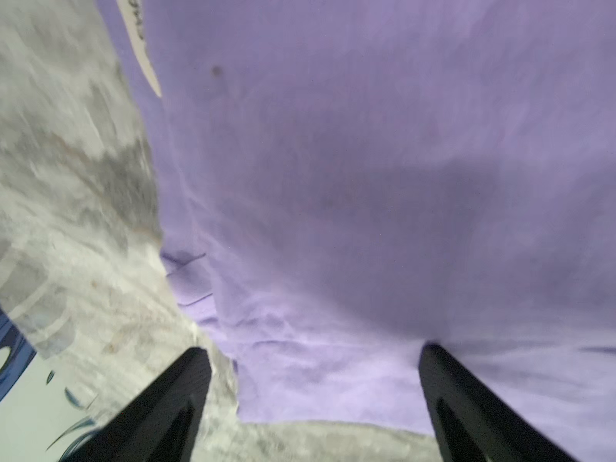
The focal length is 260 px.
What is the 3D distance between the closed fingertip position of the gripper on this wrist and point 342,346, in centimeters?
1.8

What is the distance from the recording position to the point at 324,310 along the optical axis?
0.104 metres

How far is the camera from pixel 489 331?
3.33 inches

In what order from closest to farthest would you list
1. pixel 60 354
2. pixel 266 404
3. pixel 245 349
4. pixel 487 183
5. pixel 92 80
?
1. pixel 487 183
2. pixel 92 80
3. pixel 245 349
4. pixel 266 404
5. pixel 60 354

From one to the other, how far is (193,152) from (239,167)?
18mm

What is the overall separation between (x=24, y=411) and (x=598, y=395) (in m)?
0.475

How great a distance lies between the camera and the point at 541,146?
5.8 centimetres

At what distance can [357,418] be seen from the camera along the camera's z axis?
136 millimetres

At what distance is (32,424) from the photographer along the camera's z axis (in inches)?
12.00

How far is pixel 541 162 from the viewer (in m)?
0.060

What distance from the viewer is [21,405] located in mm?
297

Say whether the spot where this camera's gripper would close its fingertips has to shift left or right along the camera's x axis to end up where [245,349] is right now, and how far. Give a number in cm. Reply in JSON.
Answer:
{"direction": "left", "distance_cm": 3.4}

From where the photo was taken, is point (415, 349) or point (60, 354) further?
point (60, 354)

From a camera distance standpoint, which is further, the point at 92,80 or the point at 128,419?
the point at 92,80

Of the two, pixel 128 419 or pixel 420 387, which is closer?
pixel 128 419

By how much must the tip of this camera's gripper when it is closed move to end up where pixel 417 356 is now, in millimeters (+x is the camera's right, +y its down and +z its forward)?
(39, 0, 3)

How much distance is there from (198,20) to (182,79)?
0.017m

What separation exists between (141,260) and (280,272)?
0.267ft

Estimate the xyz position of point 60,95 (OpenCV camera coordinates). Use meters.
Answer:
(-0.098, -0.050, 0.102)

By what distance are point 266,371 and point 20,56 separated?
0.534 ft

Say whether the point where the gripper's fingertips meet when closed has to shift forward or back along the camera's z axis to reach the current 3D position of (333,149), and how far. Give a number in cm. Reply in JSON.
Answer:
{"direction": "back", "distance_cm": 2.2}

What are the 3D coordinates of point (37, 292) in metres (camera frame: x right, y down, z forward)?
(-0.200, 0.043, 0.200)

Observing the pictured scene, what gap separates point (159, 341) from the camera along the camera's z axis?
169mm

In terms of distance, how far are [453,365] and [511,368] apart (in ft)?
0.077

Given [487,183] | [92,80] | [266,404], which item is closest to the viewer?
[487,183]

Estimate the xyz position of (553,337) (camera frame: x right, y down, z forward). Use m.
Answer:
(0.076, 0.031, 0.079)

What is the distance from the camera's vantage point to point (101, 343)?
203mm
